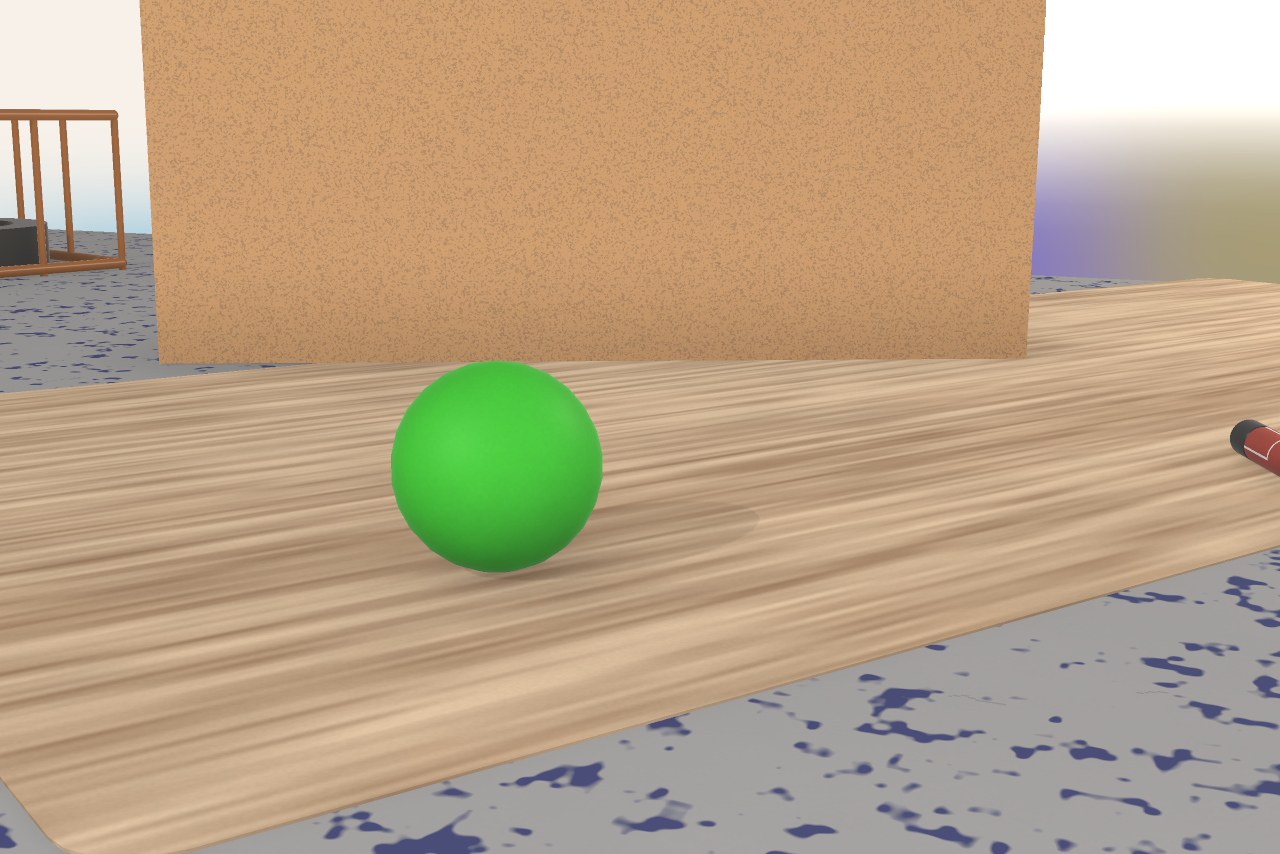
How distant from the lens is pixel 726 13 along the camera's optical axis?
1.702 feet

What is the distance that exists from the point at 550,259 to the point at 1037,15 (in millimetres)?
184

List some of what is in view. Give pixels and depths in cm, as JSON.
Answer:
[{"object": "ball", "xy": [496, 466], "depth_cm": 27.1}]

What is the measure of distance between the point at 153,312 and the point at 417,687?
469mm

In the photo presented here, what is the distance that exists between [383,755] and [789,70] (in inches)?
14.38

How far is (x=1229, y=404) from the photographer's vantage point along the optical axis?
0.467 metres

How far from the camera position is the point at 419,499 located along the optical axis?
27.7 cm

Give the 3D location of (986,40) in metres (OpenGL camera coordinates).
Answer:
(0.117, 0.131, -0.528)

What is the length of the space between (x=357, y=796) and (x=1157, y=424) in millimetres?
304

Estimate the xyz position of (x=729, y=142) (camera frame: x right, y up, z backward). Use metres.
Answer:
(0.030, 0.096, -0.527)

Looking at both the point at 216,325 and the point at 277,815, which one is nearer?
the point at 277,815

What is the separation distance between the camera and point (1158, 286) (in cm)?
78.5

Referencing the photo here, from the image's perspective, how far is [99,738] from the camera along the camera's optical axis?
214 millimetres

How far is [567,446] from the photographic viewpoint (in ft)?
0.909

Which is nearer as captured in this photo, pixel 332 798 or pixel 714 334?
pixel 332 798

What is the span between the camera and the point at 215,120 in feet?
1.679

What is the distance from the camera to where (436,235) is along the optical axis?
52.5 cm

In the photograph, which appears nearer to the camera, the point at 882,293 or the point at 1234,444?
the point at 1234,444
